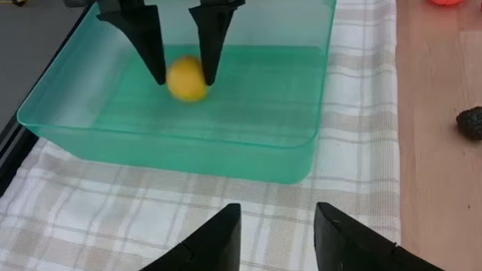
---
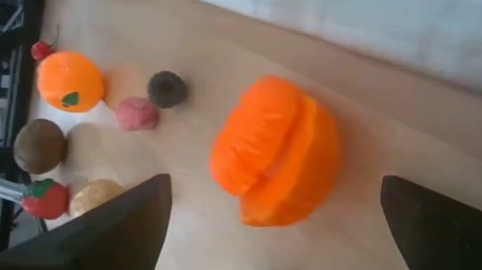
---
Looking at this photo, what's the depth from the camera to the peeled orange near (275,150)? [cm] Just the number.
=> 10.9
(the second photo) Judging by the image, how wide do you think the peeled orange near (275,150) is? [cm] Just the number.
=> 4.8
